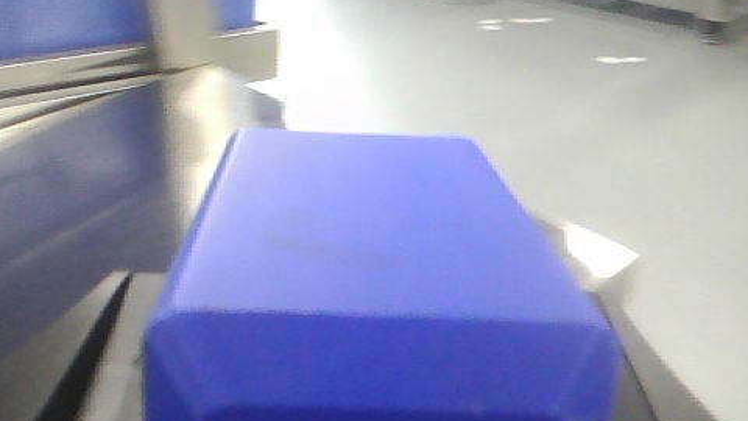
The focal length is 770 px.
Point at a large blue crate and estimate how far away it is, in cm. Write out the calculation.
Position in the image: (381, 362)
Edges: (145, 354), (619, 354)
Apparent span = 619 - 145 = 474 px
True span ≈ 4.6 cm
Depth = focal length · true span / apparent span = 770 · 4.6 / 474 = 7.5 cm
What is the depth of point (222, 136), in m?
0.684
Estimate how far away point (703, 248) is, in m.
1.855
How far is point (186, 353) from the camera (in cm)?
7.1
